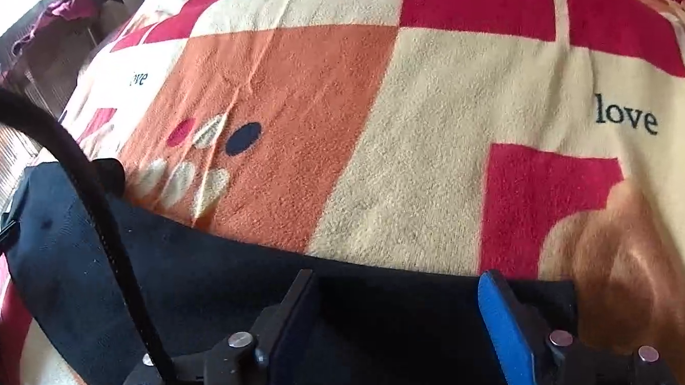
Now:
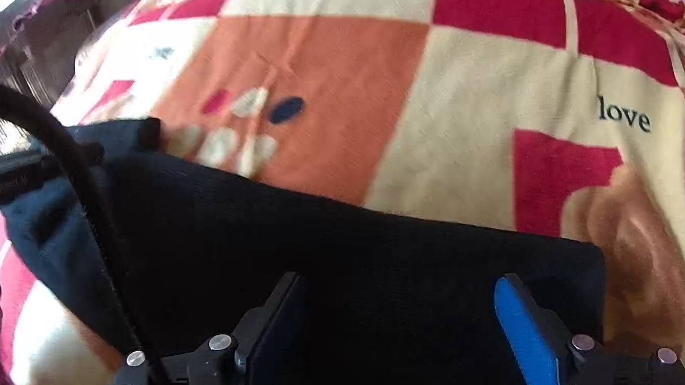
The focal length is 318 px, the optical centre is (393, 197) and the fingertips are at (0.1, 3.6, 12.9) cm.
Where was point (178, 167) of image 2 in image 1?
[131, 213]
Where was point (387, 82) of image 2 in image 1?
[348, 97]
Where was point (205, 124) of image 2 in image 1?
[170, 158]
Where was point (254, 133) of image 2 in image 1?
[210, 167]
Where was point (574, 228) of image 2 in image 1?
[556, 267]
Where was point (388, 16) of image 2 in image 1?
[352, 21]
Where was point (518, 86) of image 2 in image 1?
[498, 90]
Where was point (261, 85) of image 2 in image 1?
[224, 111]
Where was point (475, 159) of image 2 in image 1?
[438, 186]
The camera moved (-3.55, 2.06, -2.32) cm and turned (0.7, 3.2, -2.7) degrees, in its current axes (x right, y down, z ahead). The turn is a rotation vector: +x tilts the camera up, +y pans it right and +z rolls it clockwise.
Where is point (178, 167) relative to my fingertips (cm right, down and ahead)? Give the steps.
Same point in image 1: (131, 213)
Lens distortion: too large to triangulate
Depth ≈ 16.4 cm
Right of the camera ≈ -13.5 cm
Down from the camera ≈ -1.9 cm
Offset = (right, down, depth) − fingertips = (-13.5, -1.9, 16.4) − (0.1, 3.6, 12.9) = (-13.6, -5.5, 3.5) cm
Would the fingertips close on that exact spot? no
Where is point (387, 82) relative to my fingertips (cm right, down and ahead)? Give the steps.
Same point in image 1: (348, 97)
Lens distortion: small
Without the rotation = (348, 97) rotated by (-0.7, -3.2, 2.7) degrees = (335, 98)
Parallax in x = 335 − 387 = -52 px
Pixels from centre = 335 − 393 = -58 px
Depth = (focal length × move right − pixels from centre × move ahead) ÷ parallax = (318 × (-3.55) − (-58) × (-2.32)) ÷ (-52) = (-1128.9 − 134.56) ÷ (-52) = -1263.46 ÷ (-52) = 24.3 cm
Right of the camera ≈ -0.5 cm
Down from the camera ≈ -9.2 cm
Offset = (right, down, depth) − fingertips = (-0.5, -9.2, 24.3) − (0.1, 3.6, 12.9) = (-0.6, -12.8, 11.4) cm
Would the fingertips close on that exact spot? no
